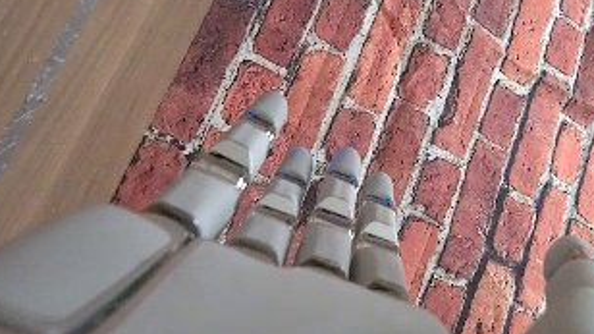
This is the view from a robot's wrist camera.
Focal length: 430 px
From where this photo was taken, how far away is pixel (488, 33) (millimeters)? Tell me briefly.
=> From the viewpoint of this photo, pixel (488, 33) is 624 millimeters away.
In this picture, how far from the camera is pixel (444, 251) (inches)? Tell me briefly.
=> From the lens, pixel (444, 251) is about 23.2 inches away.
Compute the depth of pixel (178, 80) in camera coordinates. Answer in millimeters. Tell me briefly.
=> Measured from the camera, pixel (178, 80) is 563 millimeters away.
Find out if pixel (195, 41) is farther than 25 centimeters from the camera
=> Yes
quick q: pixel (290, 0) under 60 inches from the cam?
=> Yes
